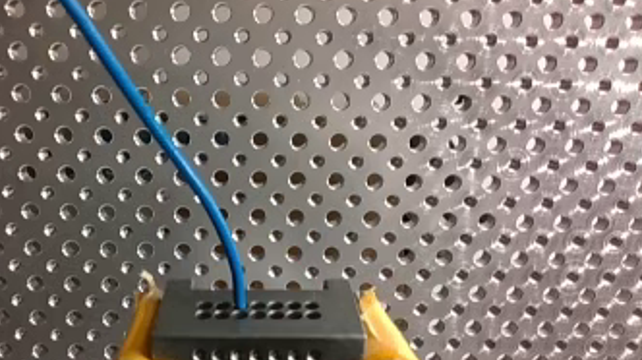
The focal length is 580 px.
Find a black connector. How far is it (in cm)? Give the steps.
Position in the image: (260, 320)
Edges: (155, 327), (362, 327)
Apparent size = 362 - 155 = 207 px
True size: about 4.0 cm
Depth = focal length * true size / apparent size = 580 * 4.0 / 207 = 11.2 cm
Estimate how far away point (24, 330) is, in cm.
32.7
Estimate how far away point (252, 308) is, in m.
0.118
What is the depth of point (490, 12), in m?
0.282
